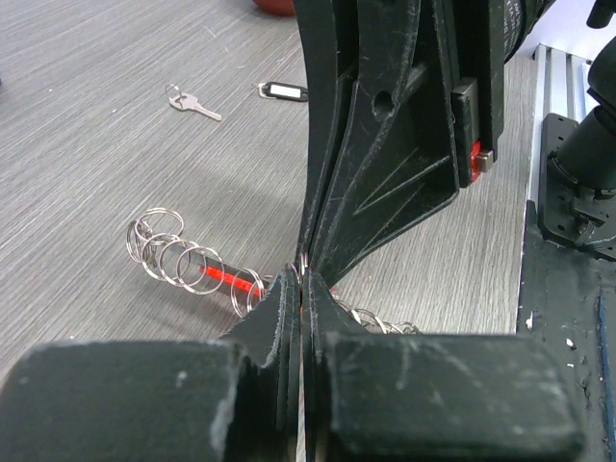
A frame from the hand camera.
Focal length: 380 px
I want to know how far the black label tag at (284, 92) is from the camera. Roughly is fine.
Looks like 38 centimetres.

I want to know how far the bare silver key at (193, 101) is from the camera. Roughly is fine.
Looks like 35 centimetres.

I want to know how far the surface at (522, 64) is from the camera. Roughly is fine.
Looks like 52 centimetres.

I want to know how far the surface at (15, 224) is from the camera. Roughly is fine.
Looks like 25 centimetres.

I want to know how far the surface at (586, 249) is from the camera. Roughly is fine.
Looks like 31 centimetres.

